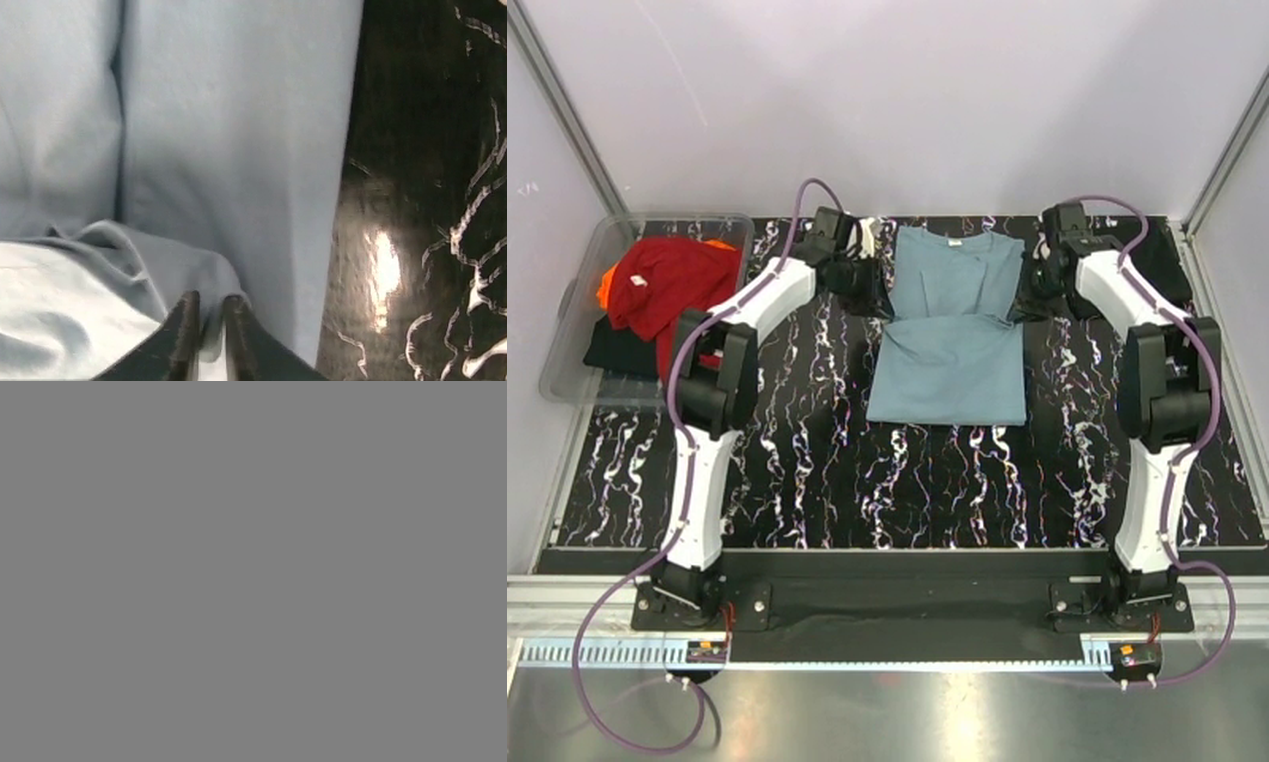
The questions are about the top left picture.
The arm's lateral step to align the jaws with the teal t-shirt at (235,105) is 1.0 centimeters right.
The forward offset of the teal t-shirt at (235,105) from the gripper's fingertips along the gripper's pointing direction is 7.4 centimeters.
